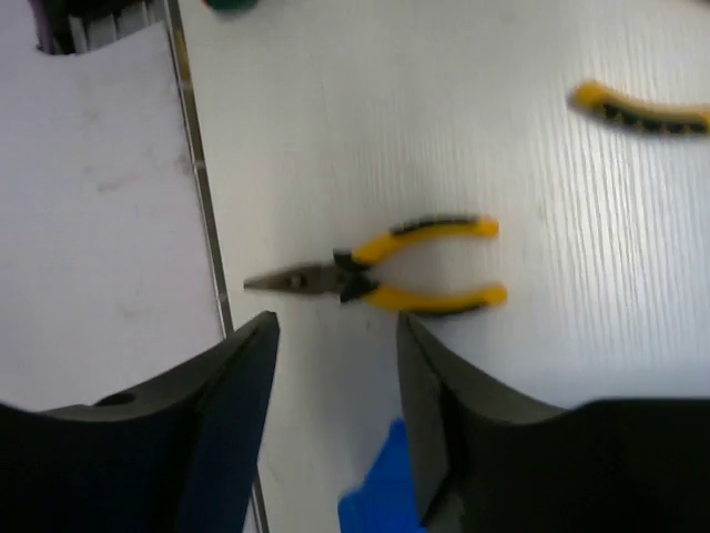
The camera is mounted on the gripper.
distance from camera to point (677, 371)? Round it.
approx. 22 centimeters

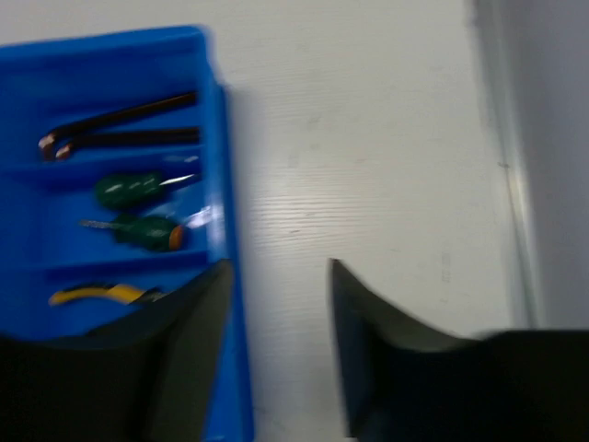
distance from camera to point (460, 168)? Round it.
approx. 34 centimeters

